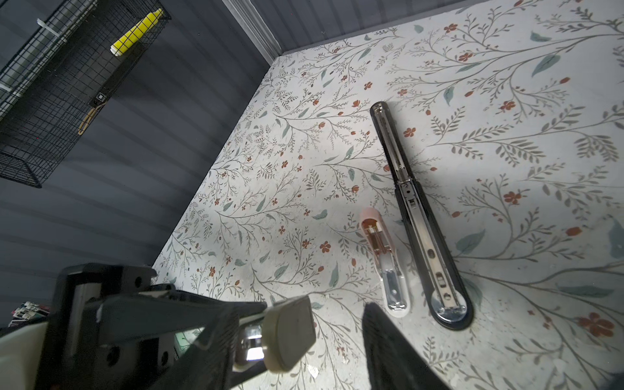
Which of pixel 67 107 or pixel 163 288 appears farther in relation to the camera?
pixel 67 107

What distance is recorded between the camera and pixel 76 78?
0.445 meters

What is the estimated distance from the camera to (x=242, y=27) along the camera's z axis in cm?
66.8

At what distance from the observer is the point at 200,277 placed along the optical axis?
1.491ft

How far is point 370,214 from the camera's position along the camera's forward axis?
0.230 m

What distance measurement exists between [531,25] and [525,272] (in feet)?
0.997

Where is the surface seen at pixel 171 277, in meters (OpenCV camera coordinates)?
(-0.302, 0.193, 0.513)

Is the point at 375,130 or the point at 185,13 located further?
the point at 185,13

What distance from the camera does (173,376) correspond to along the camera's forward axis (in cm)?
6.1

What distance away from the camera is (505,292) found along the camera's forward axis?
7.84 inches

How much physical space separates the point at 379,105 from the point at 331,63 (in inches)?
9.38

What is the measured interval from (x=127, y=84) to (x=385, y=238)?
634mm

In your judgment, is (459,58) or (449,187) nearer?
(449,187)

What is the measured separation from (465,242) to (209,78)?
0.695 metres

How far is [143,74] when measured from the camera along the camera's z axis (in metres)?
0.529

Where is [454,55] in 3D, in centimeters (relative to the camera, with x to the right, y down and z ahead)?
(23.6, -19.4, 33.5)

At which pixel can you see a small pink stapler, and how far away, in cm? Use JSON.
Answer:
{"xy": [381, 257], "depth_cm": 24.6}

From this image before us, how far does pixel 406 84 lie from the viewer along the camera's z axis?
363 mm
